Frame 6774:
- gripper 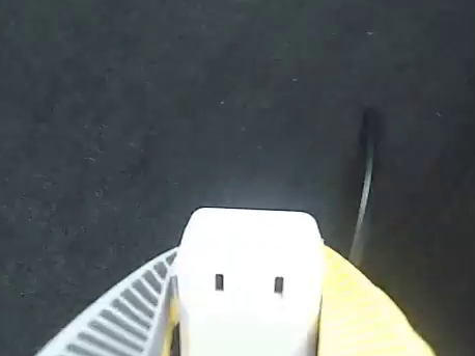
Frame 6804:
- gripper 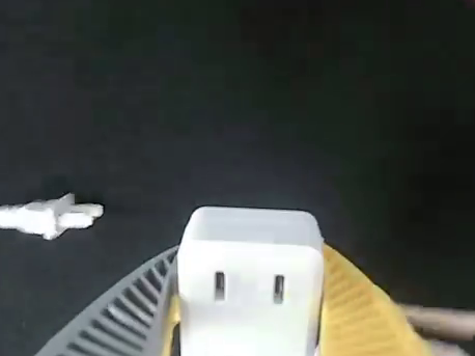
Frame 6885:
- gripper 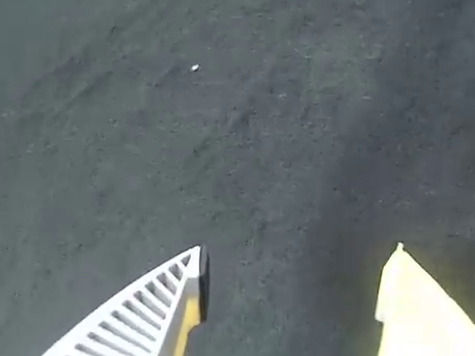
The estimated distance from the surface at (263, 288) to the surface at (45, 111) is 134 millimeters.
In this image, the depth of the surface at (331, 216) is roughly 175 millimeters.
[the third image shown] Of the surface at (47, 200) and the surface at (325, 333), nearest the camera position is the surface at (325, 333).
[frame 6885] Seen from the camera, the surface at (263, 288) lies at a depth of 176 millimeters.
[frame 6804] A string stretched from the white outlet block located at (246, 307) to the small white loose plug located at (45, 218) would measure 161 millimeters.
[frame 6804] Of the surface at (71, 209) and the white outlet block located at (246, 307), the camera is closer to the white outlet block located at (246, 307).
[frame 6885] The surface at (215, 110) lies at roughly 199 millimeters from the camera.
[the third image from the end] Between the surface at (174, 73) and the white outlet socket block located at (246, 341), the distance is 116 millimeters.
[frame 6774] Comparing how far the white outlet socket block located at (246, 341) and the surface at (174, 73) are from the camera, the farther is the surface at (174, 73).
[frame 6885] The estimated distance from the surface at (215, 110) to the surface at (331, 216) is 66 millimeters.
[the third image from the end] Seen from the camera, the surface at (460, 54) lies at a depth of 197 millimeters.
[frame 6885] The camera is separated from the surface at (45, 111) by 225 millimeters.
